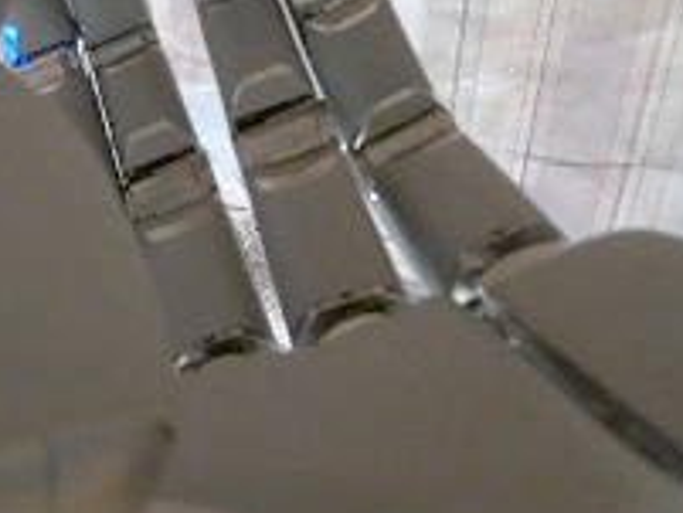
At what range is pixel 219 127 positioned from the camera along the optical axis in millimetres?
637

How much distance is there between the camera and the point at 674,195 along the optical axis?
589mm

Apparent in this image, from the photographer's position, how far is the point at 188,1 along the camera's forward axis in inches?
22.93

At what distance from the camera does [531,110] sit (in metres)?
0.577

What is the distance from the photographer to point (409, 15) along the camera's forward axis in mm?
559

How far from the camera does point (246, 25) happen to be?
0.125 m

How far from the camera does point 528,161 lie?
23.51 inches

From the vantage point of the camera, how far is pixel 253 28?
0.410ft

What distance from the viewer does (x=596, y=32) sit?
0.544 metres
